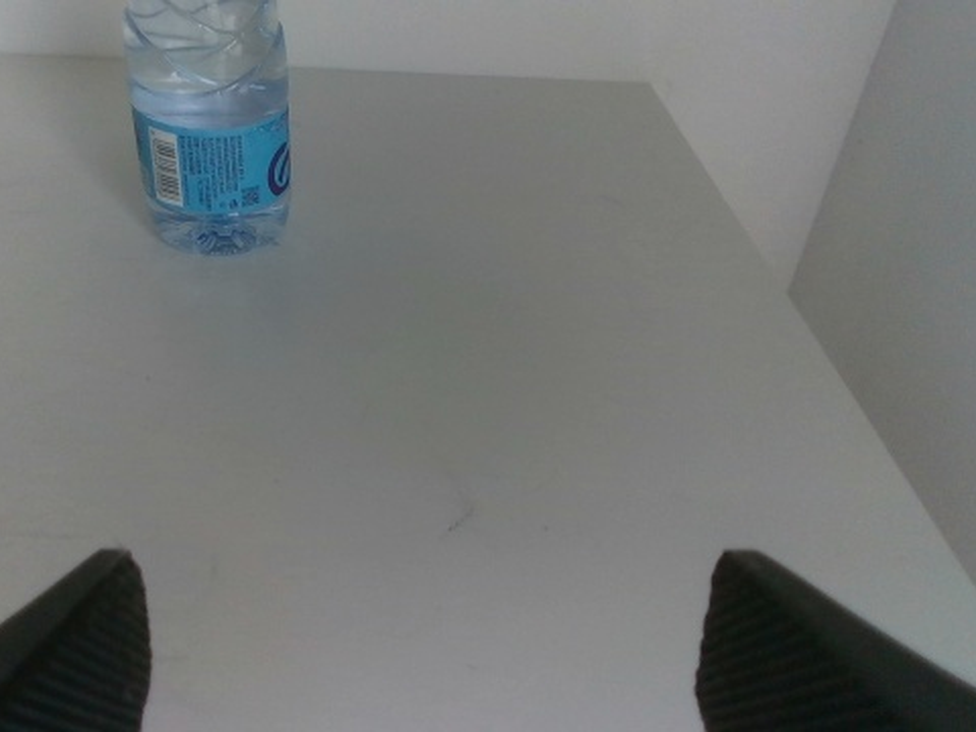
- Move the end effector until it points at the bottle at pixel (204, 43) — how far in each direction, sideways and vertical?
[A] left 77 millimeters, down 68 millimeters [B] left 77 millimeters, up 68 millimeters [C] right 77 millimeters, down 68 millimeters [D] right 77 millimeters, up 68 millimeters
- [B] left 77 millimeters, up 68 millimeters
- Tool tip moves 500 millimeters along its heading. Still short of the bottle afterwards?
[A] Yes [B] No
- [B] No
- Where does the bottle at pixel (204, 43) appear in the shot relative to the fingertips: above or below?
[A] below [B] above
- [B] above
